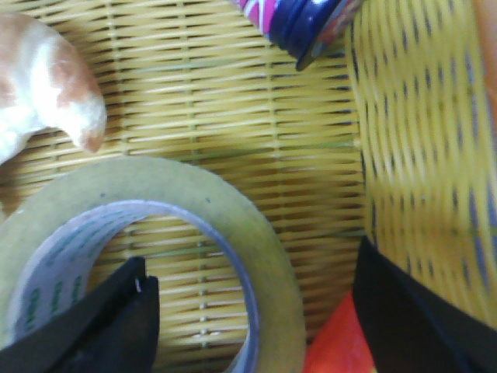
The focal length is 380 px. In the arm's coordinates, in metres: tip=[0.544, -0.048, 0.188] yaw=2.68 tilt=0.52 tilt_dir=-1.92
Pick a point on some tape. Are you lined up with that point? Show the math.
Tape: pixel (54, 237)
Where the gripper would land: (256, 280)
Offset right in the picture: about -0.067 m
Offset up in the picture: about 0.016 m
Picture right, in the arm's axes = (cos(yaw), sin(yaw)) = (cos(2.68), sin(2.68)) = (-0.895, 0.445)
Picture up, in the arm's axes = (-sin(yaw), cos(yaw)) = (-0.445, -0.895)
Move = offset right * picture right + offset up * picture up = -0.067 * (-0.895, 0.445) + 0.016 * (-0.445, -0.895) = (0.053, -0.044) m
Target = tip + move = (0.544, -0.048) + (0.053, -0.044) = (0.597, -0.092) m
Distance to move = sqrt(0.053^2 + (-0.044)^2) = 0.069 m
Lined up (within 0.02 m)? 0.069 >= 0.02, so no
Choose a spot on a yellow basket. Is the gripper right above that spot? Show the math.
Yellow basket: pixel (200, 92)
Where the gripper would land: (256, 280)
Offset right in the picture: about -0.028 m
Offset up in the picture: about 0.083 m
Picture right, in the arm's axes = (cos(yaw), sin(yaw)) = (cos(2.68), sin(2.68)) = (-0.895, 0.445)
Picture up, in the arm's axes = (-sin(yaw), cos(yaw)) = (-0.445, -0.895)
Move = offset right * picture right + offset up * picture up = -0.028 * (-0.895, 0.445) + 0.083 * (-0.445, -0.895) = (-0.012, -0.087) m
Target = tip + move = (0.544, -0.048) + (-0.012, -0.087) = (0.532, -0.135) m
Distance to move = sqrt((-0.012)^2 + (-0.087)^2) = 0.088 m
Lined up (within 0.02 m)? 0.088 >= 0.02, so no
